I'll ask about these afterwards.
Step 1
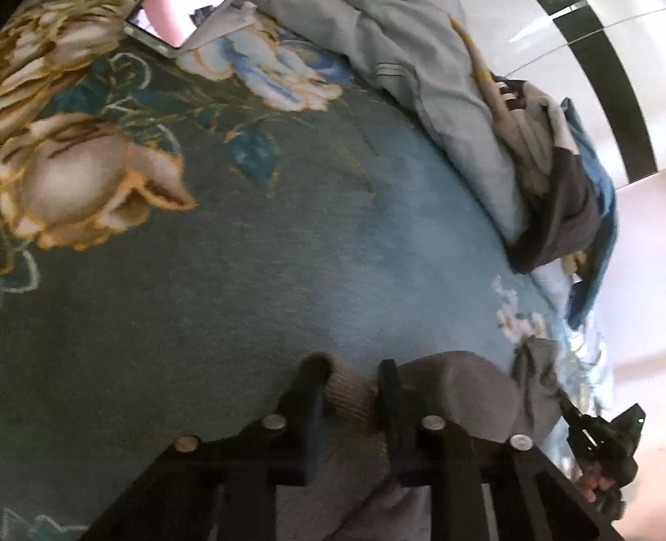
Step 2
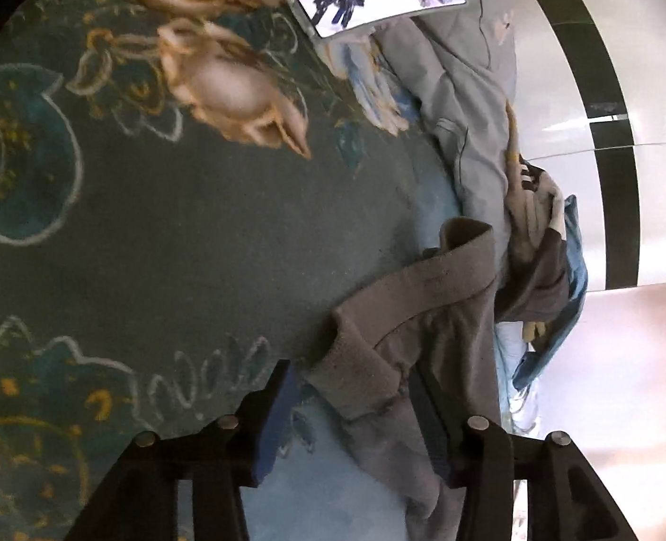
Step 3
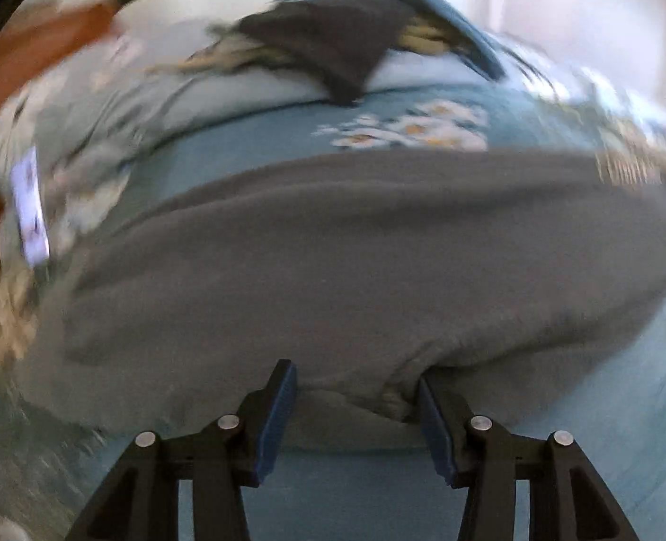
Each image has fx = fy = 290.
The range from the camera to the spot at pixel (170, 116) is 12.9 inches.
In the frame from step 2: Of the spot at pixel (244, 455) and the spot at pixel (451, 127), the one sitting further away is the spot at pixel (451, 127).
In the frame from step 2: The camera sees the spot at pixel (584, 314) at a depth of 91.8 inches.
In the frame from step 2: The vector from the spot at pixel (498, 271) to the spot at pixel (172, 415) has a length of 18.5 inches.
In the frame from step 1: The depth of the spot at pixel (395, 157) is 10.3 inches.
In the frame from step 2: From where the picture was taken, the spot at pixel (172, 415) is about 3.8 inches away.
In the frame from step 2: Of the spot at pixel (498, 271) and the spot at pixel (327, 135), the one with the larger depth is the spot at pixel (498, 271).
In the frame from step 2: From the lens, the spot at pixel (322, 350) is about 6.7 inches away.
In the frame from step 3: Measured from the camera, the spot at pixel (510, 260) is 5.8 inches away.
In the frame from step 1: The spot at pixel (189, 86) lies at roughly 6.1 inches from the camera.
